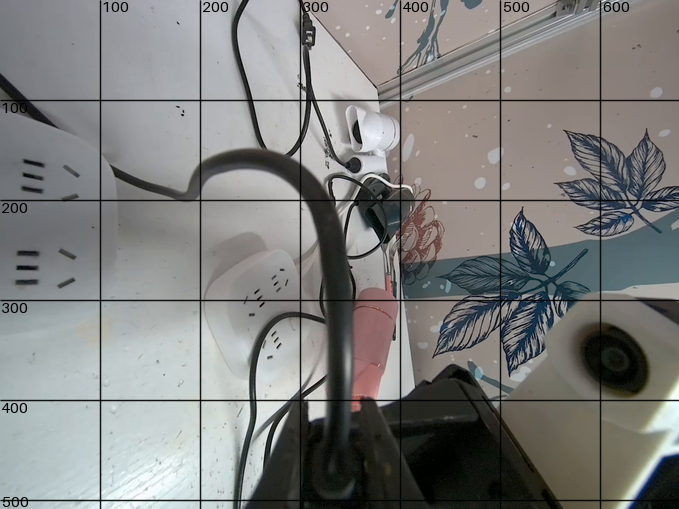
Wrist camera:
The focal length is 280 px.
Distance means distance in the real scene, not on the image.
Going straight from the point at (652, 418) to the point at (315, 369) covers 31.2 centimeters.
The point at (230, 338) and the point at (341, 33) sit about 58.2 centimeters from each other.
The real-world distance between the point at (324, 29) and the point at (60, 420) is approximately 58.0 centimeters.
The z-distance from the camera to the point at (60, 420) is 15.6 centimeters.
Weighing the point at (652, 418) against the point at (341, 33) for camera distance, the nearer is the point at (652, 418).
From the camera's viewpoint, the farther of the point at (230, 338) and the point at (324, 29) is the point at (324, 29).
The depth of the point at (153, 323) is 20.2 centimeters.
